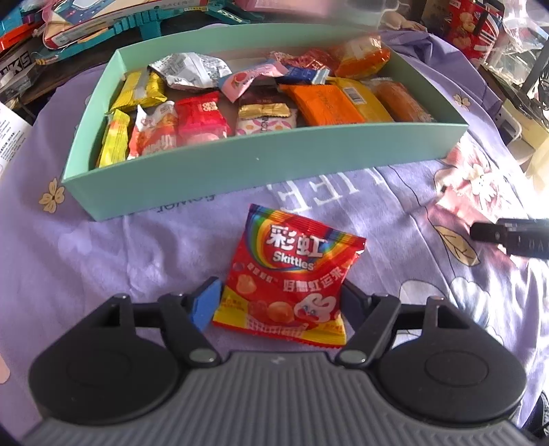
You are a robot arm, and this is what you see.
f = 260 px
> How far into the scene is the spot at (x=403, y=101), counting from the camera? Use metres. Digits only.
0.250
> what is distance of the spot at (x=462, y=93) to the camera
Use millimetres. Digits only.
355
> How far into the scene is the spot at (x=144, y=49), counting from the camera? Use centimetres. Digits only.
25.3
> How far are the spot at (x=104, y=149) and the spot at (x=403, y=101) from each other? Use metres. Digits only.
0.313
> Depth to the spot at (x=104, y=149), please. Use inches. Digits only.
6.8
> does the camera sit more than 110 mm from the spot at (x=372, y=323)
no
